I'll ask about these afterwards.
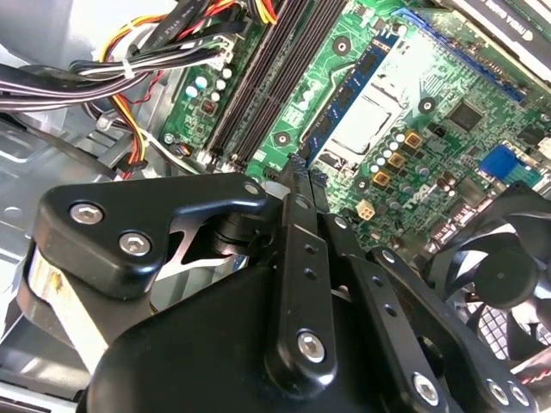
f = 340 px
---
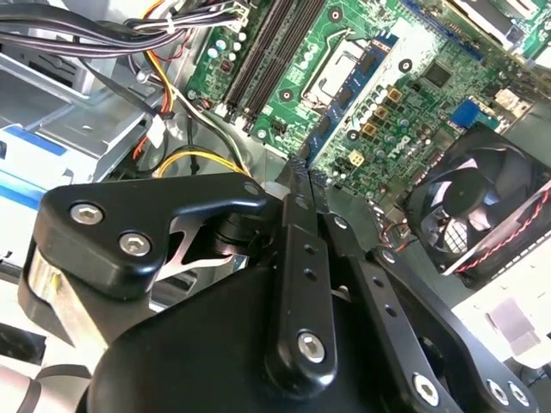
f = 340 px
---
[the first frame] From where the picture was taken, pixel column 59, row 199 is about seventy-four millimetres away.
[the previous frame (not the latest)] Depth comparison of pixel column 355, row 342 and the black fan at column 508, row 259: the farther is the black fan at column 508, row 259.
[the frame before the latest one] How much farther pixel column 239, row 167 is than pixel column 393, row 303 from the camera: one hundred seventy-four millimetres.
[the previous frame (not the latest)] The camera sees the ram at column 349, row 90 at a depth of one hundred eighty-five millimetres.
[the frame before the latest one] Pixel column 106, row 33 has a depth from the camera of two hundred thirty-six millimetres.
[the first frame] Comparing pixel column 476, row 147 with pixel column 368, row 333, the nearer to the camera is pixel column 368, row 333.
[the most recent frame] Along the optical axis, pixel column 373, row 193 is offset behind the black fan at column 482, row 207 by one hundred thirty-one millimetres.
